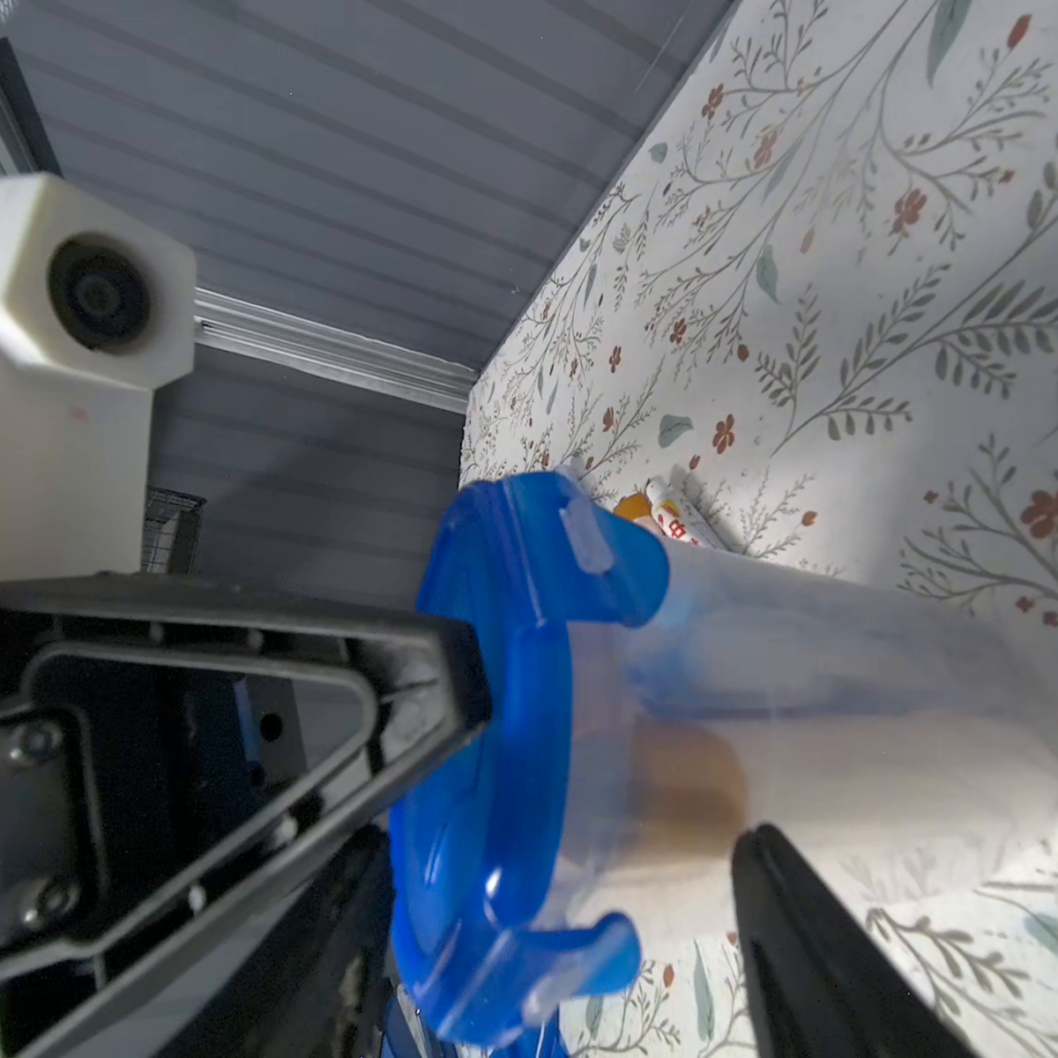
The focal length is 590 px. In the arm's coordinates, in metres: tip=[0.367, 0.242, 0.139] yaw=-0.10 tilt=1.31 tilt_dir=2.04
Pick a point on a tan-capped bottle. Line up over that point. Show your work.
Tan-capped bottle: pixel (687, 790)
Spot straight below the gripper: (575, 857)
Gap right in the picture ≈ 0.017 m
Gap up in the picture ≈ 0.009 m
Picture right, in the arm's axes = (cos(yaw), sin(yaw)) = (cos(-0.10), sin(-0.10)) = (0.995, -0.100)
Picture up, in the arm's axes = (-sin(yaw), cos(yaw)) = (0.100, 0.995)
Move = gap right × picture right + gap up × picture up = 0.017 × (0.995, -0.100) + 0.009 × (0.100, 0.995) = (0.018, 0.007) m
New position = tip + move = (0.367, 0.242) + (0.018, 0.007) = (0.385, 0.249) m
Length of the move = √(0.018² + 0.007²) = 0.019 m
Lined up before moving (within 0.02 m)? 0.019 < 0.02, so yes
